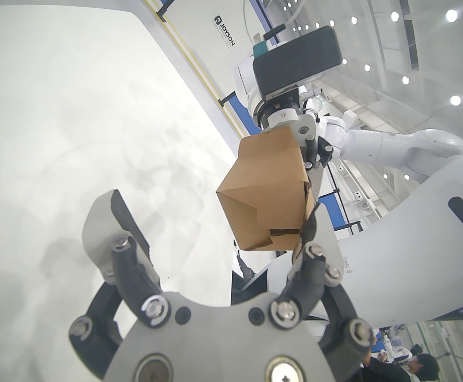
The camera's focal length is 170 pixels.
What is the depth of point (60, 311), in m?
0.147
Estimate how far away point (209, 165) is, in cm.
52.4
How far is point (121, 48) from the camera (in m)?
0.362
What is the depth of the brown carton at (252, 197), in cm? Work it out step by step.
True size ≈ 7.7 cm
Endpoints: (222, 206), (308, 182)
Size in the image = √((308 - 222)² + (206 - 182)²) = 89 px
Distance from the camera = focal length · true size / size in the image = 170 · 7.7 / 89 = 14.7 cm
